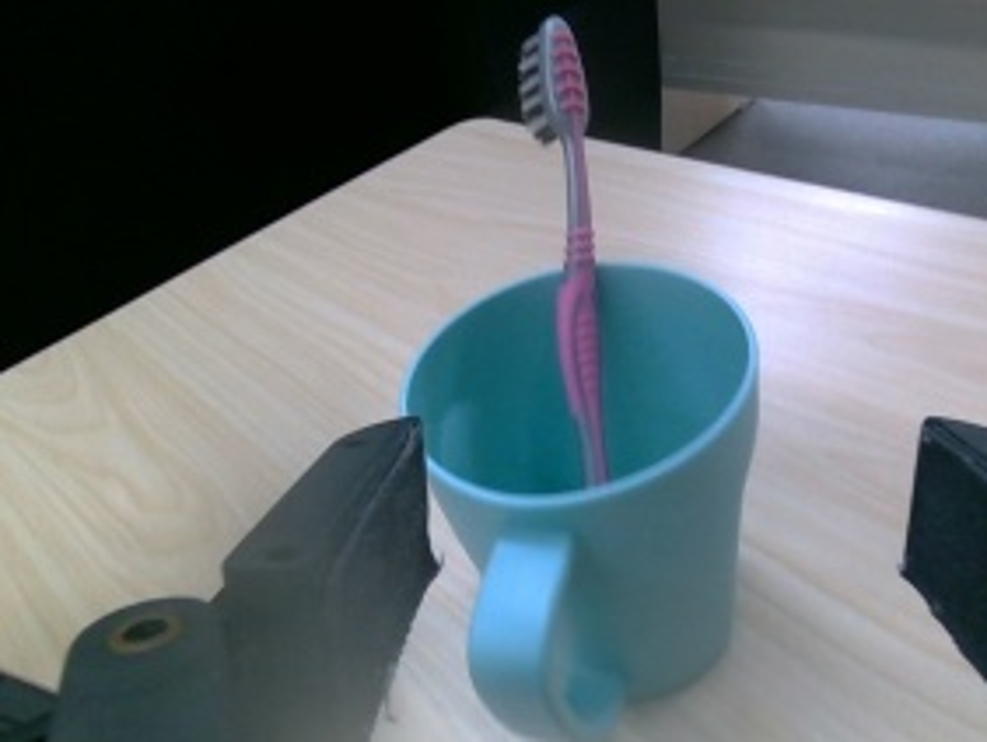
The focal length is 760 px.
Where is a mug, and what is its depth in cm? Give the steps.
Pixel: (603, 558)
Edges: (460, 535), (745, 463)
Span in pixels = √((745 - 460)² + (535 - 463)²) = 294 px
Actual span ≈ 6.6 cm
Depth = focal length · actual span / span in pixels = 760 · 6.6 / 294 = 17.1 cm
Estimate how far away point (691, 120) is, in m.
2.079
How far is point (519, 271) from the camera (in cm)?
42.1
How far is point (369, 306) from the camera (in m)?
0.421
